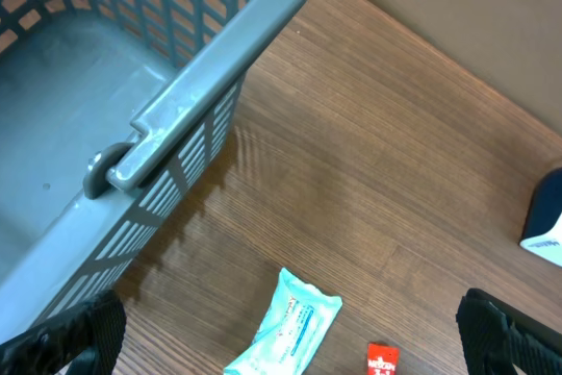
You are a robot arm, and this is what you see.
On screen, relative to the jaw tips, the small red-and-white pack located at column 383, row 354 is lower.
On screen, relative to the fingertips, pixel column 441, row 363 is lower.
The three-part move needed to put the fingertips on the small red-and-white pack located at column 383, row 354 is 0.104 meters to the right, 0.269 meters down and 0.192 meters forward.
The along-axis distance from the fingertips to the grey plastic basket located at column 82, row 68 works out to 0.312 meters.
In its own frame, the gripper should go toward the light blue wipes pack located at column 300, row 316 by 0.008 meters to the right and 0.206 meters down.
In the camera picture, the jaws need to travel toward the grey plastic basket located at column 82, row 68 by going up.
